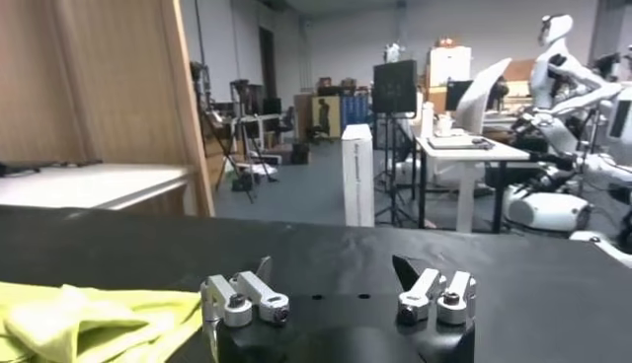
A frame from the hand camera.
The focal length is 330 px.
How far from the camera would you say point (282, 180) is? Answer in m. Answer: 4.39m
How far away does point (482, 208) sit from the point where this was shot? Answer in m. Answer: 2.97m
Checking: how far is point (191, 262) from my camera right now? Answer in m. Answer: 0.52m
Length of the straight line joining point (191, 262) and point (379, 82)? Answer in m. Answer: 1.94m
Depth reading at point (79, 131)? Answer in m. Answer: 2.05m
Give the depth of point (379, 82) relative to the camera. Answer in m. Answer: 2.17m
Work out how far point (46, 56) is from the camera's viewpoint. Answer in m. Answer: 1.87m
